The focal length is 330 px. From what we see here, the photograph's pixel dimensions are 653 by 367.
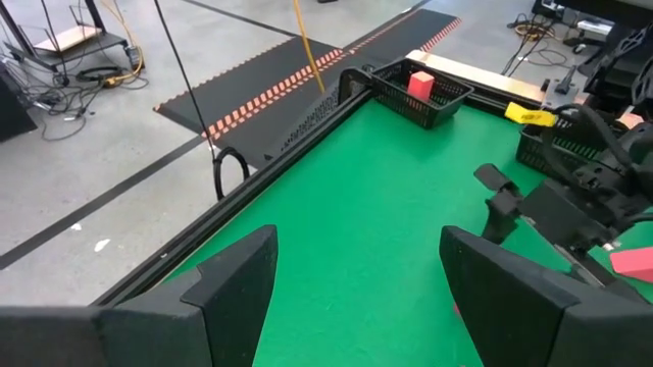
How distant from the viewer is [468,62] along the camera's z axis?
8.631 feet

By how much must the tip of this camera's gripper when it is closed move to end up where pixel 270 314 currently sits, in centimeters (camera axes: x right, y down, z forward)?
(-6.9, 11.0, 22.3)

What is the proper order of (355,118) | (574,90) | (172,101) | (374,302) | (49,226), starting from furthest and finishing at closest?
(172,101) > (49,226) > (574,90) > (355,118) > (374,302)

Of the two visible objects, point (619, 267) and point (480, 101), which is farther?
point (480, 101)

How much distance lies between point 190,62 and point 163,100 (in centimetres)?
48.0

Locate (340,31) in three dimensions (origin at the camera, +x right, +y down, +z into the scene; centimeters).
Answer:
(10.0, -142.0, 300.1)

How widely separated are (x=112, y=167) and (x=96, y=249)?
53.2 cm

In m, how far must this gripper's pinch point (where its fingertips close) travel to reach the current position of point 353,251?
0.29

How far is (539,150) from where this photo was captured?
1.597ft

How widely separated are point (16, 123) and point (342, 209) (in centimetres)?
238.3

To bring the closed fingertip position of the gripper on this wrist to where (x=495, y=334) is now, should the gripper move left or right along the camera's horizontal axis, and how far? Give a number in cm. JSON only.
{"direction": "right", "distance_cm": 2.9}

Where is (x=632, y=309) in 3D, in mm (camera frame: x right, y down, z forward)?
(52, 21, 56)

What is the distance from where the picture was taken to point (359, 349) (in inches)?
12.28

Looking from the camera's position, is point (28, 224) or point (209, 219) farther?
point (28, 224)

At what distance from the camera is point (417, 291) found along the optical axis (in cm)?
35.6

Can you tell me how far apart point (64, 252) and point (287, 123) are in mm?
1233

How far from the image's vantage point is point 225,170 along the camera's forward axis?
1562 mm

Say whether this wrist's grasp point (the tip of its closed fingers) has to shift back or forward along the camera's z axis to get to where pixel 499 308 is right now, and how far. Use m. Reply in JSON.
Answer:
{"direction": "back", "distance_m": 0.034}

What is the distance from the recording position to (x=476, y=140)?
550mm

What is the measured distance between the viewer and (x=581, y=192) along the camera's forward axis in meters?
0.26

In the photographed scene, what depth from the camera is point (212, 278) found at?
70 millimetres

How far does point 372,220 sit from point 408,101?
0.802 feet

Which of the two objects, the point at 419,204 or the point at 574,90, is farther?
the point at 574,90

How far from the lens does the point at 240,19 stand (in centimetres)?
311.1

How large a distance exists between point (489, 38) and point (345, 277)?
3329 millimetres

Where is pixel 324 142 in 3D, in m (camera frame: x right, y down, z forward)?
(-0.007, -0.072, 0.532)

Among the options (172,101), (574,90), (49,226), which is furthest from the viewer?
(172,101)
